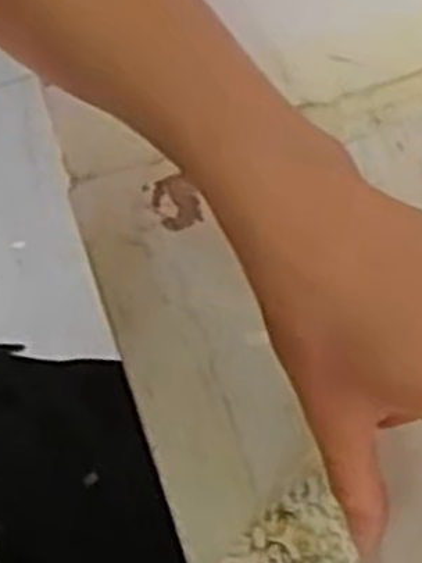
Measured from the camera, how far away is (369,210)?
13.10 inches

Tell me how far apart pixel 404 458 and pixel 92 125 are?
0.206 meters

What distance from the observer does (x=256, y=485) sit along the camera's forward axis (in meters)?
0.421

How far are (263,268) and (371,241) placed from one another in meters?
0.035

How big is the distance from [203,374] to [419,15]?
19.9cm

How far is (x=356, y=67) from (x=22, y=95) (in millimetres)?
992

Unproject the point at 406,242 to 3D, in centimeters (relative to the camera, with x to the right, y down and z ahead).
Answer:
(6.1, -1.2, 32.7)

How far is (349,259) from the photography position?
32.3cm

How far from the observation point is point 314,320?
0.323 m

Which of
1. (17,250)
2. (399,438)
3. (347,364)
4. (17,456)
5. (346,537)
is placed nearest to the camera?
(347,364)

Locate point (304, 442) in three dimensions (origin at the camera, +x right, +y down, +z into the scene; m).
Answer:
(0.038, 0.065, 0.424)

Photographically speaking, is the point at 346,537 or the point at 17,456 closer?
the point at 346,537

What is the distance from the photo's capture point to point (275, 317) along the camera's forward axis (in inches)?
12.91

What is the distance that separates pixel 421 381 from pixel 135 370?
16.5cm

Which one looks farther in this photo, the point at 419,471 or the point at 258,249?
the point at 419,471

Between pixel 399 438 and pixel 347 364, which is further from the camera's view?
pixel 399 438

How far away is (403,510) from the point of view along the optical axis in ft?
1.308

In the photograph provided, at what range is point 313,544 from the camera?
380mm

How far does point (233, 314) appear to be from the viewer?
0.447 meters

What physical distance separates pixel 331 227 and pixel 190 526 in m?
0.151

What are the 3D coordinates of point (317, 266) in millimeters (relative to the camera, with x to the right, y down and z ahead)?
(33, -5, 323)

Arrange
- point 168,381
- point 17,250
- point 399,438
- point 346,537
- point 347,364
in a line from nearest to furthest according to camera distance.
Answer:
point 347,364
point 346,537
point 399,438
point 168,381
point 17,250

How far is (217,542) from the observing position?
411 mm
